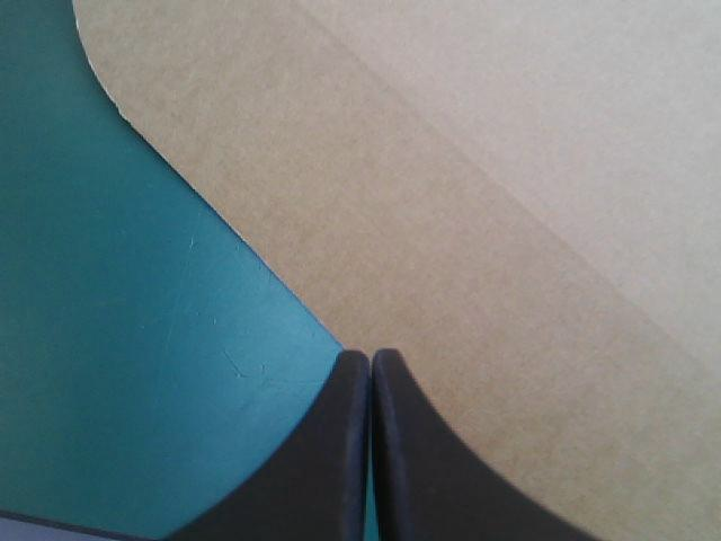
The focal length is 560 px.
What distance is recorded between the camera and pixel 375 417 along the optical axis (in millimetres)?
100

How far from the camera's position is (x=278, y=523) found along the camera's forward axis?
62mm

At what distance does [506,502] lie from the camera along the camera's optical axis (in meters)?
0.067

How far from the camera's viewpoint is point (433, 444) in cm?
8.2

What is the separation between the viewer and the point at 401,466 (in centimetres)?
7.7

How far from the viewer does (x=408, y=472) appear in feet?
0.243

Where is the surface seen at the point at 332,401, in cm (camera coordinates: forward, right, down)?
(9.5, -0.4, 2.7)

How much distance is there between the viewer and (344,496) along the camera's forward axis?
6.8cm

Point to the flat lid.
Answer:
(474, 225)

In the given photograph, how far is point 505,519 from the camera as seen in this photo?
6.3 centimetres

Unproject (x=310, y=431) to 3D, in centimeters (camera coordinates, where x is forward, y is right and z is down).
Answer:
(8.6, -0.8, 2.9)
